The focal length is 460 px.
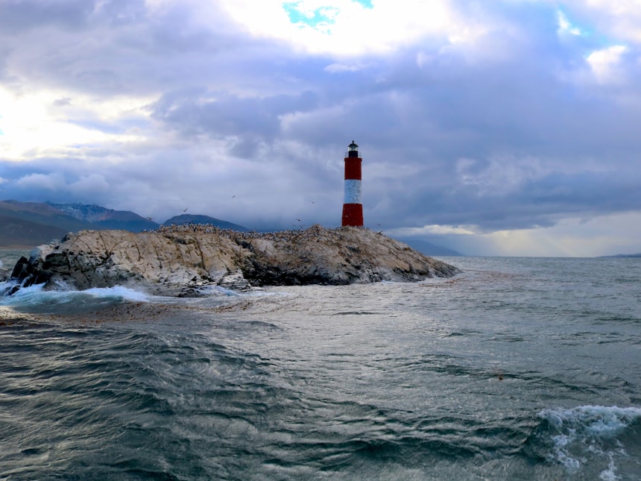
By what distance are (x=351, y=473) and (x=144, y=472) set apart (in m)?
2.53

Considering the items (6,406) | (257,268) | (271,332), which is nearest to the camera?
(6,406)

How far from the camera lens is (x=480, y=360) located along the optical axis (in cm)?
1064

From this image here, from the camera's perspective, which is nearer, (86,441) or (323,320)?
(86,441)

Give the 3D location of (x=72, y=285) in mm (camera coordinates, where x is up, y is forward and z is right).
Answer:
(-2246, 22625, -12156)

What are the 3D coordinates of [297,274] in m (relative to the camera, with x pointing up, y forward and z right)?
(-2.28, 30.75, -1.52)

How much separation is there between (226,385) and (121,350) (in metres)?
4.17

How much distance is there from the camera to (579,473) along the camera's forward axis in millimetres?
5506

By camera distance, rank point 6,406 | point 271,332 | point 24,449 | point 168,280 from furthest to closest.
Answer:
1. point 168,280
2. point 271,332
3. point 6,406
4. point 24,449

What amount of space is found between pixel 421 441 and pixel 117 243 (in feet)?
77.6

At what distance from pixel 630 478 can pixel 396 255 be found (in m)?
32.3

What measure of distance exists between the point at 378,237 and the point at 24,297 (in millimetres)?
26603

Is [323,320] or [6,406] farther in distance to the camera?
[323,320]

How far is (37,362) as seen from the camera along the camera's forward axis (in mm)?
10542

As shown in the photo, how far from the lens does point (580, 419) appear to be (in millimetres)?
6963

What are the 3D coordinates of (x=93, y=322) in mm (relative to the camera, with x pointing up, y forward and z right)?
(-2763, 15453, -7613)

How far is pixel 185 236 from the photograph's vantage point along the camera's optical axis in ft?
96.8

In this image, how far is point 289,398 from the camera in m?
8.08

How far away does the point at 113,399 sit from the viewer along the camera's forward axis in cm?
808

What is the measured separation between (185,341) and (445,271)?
3172cm

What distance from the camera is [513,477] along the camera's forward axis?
5463 millimetres

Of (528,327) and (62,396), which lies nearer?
(62,396)

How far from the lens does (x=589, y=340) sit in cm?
1320
